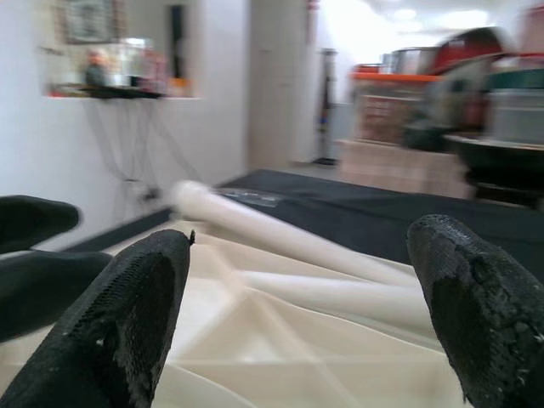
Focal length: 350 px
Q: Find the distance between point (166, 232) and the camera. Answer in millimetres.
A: approximately 93 millimeters
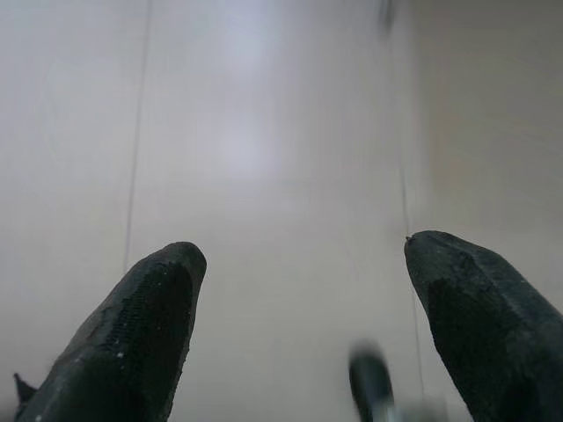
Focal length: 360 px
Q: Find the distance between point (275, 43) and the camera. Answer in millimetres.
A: approximately 907 millimeters
